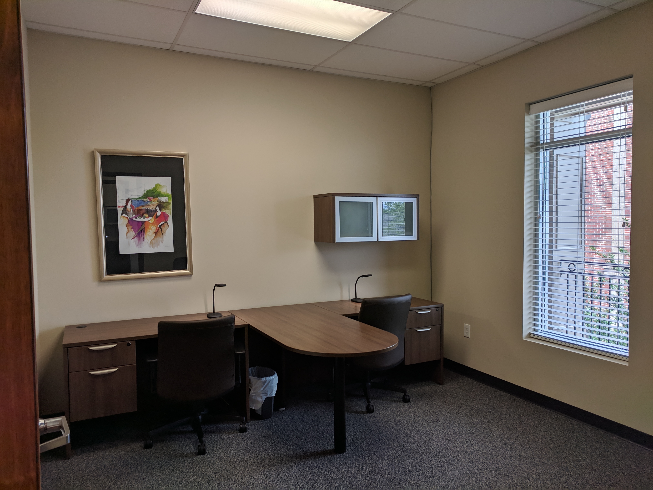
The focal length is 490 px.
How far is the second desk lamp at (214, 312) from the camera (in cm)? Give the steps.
Edges: (219, 283), (214, 317)
Real span: about 27.3 cm
Span in the image = sqrt((219 - 214)^2 + (317 - 283)^2) = 34 px
Distance = focal length * real span / span in the image = 490 * 27.3 / 34 = 393.4 cm
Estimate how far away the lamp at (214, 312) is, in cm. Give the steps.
Edges: (218, 283), (213, 317)
Real span: about 27.4 cm
Span in the image = sqrt((218 - 213)^2 + (317 - 283)^2) = 34 px
Distance = focal length * real span / span in the image = 490 * 27.4 / 34 = 394.9 cm
